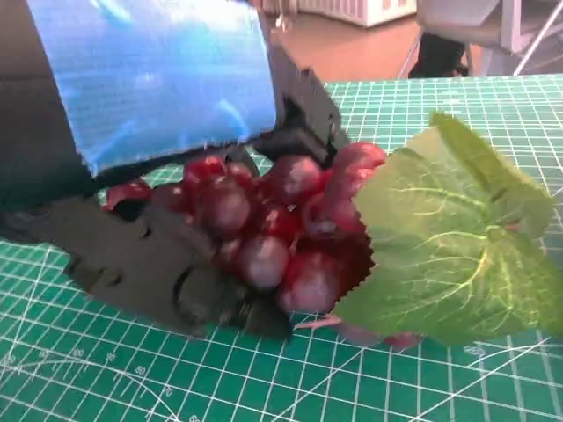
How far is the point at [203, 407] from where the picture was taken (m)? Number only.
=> 0.117
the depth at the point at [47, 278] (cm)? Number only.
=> 17.7
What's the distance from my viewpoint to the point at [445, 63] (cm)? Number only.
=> 169.3
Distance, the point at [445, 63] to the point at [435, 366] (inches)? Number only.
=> 75.8
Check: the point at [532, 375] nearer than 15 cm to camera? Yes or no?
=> yes
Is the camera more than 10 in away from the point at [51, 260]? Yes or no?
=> no
